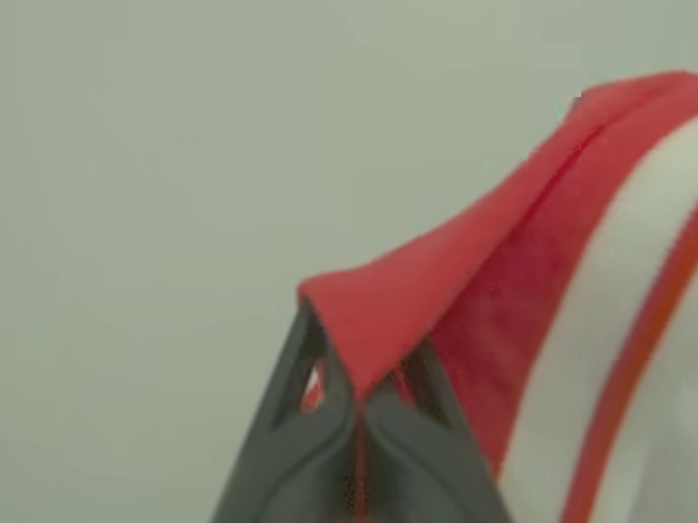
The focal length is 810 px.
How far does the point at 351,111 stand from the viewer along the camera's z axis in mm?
693

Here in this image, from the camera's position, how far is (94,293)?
64.6cm

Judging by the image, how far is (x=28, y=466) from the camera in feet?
2.144

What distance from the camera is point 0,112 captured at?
592 mm

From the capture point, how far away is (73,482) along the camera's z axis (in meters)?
0.670

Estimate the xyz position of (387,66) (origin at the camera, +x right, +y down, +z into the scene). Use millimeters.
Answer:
(34, -171, 695)

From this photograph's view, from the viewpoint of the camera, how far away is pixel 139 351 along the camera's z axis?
66.9 cm

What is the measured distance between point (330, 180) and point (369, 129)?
5.7 cm

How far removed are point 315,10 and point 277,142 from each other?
11.3 cm

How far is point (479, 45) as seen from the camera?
2.377 feet

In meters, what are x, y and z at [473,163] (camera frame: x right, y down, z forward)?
(0.118, -0.092, 0.749)

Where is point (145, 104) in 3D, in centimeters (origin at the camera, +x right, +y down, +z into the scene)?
(-15.9, -12.3, 62.8)

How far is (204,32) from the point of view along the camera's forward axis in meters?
0.633

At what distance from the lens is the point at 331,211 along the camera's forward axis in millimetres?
708
